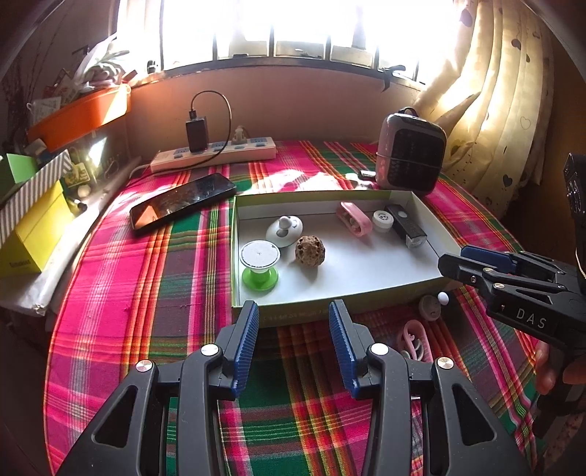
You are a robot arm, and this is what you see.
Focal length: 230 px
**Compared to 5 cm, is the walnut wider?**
No

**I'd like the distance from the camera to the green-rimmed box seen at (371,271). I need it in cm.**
22

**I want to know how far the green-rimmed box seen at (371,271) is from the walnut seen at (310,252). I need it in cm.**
7

